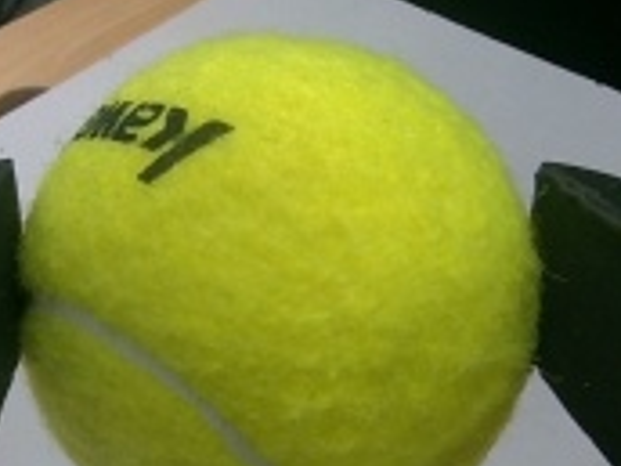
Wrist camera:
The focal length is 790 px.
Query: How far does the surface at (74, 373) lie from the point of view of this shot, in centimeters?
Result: ~7.5cm
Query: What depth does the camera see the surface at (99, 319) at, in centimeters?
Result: ~7.1cm
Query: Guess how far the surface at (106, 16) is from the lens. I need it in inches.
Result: ~22.4in
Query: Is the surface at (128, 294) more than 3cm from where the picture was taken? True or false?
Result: true
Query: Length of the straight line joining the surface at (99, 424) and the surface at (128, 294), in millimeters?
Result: ~16mm
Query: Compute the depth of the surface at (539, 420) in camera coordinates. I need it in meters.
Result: ~0.340m
